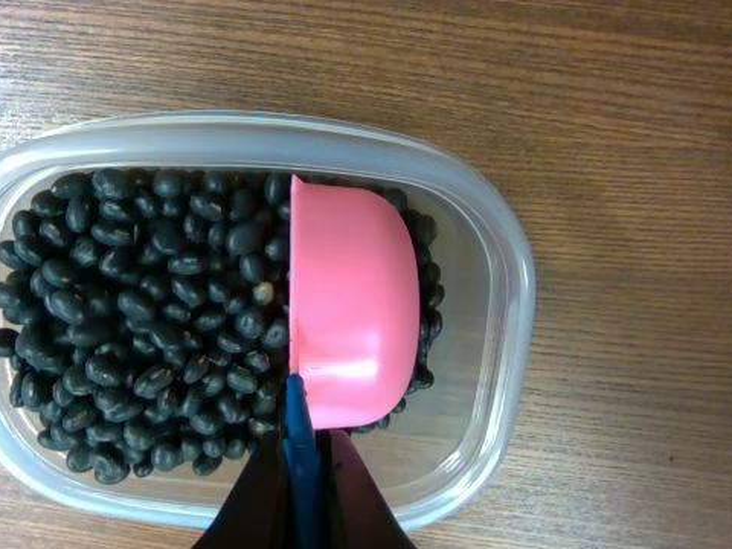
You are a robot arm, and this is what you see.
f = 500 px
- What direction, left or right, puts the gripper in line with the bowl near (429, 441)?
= right
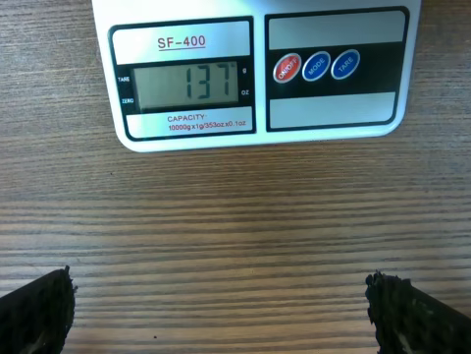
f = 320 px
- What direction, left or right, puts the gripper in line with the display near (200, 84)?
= left
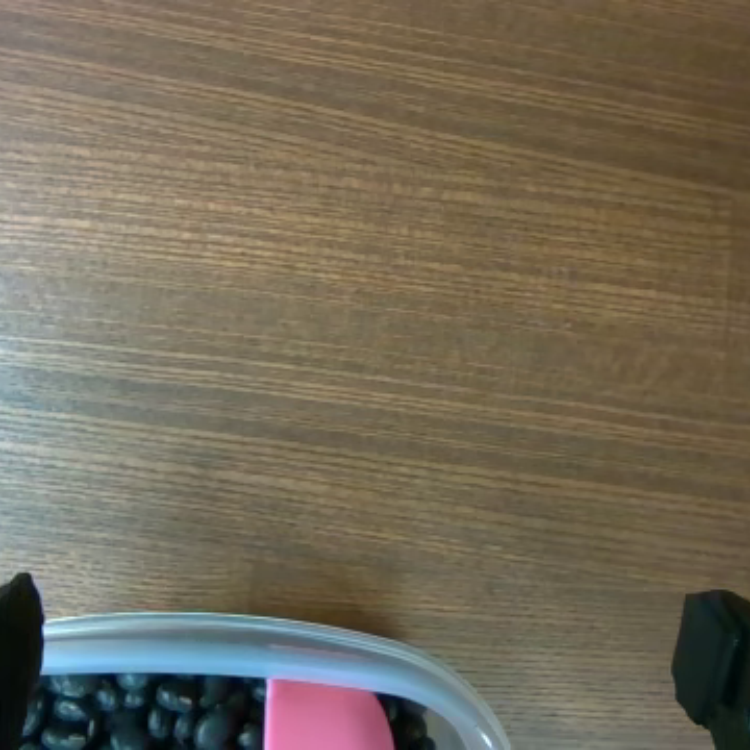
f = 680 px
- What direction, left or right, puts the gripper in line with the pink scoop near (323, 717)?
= left
